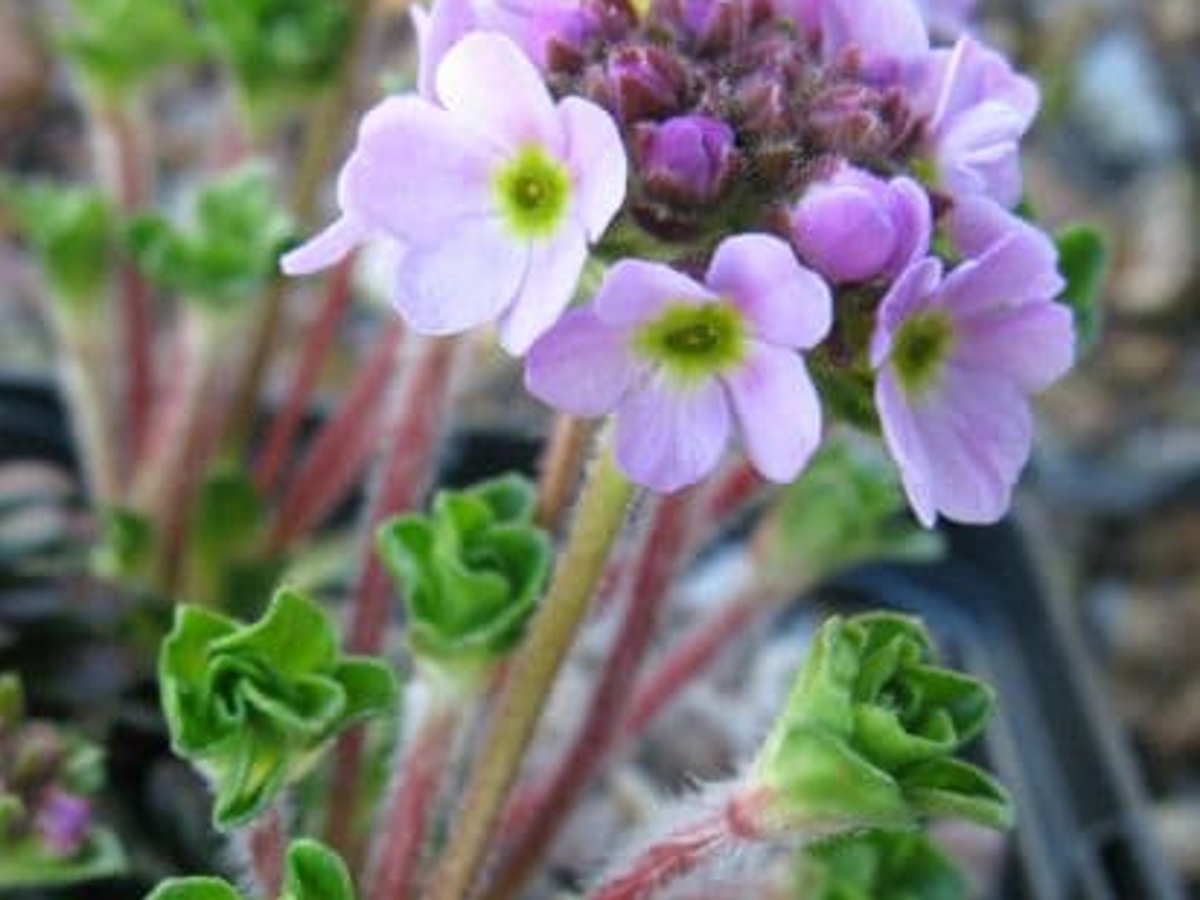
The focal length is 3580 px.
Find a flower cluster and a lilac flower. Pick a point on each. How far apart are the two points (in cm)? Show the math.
Flower cluster: pixel (723, 190), depth ≈ 12.7 cm
Lilac flower: pixel (479, 193), depth ≈ 12.7 cm
Difference across the image ≈ 0.9 cm
Depth difference = 12.7 - 12.7 = 0.0 cm
Total distance = √(difference across the image² + depth difference²) = √(0.9² + 0.0²) = 0.9 cm
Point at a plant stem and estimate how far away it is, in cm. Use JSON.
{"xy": [502, 750], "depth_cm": 14.5}
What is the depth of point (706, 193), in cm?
12.7
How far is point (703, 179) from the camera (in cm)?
12.6
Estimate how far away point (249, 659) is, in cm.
13.5
